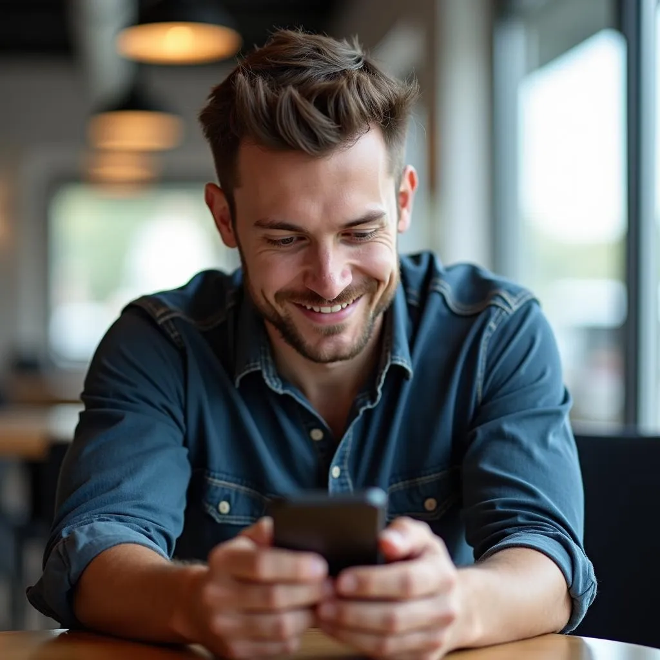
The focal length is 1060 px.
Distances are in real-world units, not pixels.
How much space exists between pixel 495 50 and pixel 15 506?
14.9 ft

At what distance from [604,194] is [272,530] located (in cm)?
330

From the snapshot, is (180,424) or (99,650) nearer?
(99,650)

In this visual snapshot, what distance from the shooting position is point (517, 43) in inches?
208

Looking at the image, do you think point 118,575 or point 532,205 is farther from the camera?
point 532,205

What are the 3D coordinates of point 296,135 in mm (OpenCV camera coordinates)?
(-44, -260, 1424)

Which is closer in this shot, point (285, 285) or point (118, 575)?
point (118, 575)

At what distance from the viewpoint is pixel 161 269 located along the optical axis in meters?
10.5

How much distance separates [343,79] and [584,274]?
295 cm

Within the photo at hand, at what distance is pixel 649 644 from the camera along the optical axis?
1603mm

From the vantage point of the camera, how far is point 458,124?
5414mm

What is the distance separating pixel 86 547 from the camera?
4.25 ft

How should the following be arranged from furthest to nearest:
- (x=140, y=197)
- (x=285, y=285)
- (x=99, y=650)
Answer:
(x=140, y=197), (x=285, y=285), (x=99, y=650)

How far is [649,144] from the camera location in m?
3.67

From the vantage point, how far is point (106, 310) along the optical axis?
1047cm

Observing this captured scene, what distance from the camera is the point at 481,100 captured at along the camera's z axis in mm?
5426

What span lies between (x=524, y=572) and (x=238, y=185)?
692mm

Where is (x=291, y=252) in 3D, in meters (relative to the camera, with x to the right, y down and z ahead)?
(-0.05, -0.11, 1.50)

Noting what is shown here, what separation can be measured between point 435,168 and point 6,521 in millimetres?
2771

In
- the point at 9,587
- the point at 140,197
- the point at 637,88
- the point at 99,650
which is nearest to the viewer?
the point at 99,650

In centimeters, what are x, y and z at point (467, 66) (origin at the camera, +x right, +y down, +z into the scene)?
(70, -134, 543)

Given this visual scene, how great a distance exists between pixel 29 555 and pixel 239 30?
5177mm

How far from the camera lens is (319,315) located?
5.02 feet
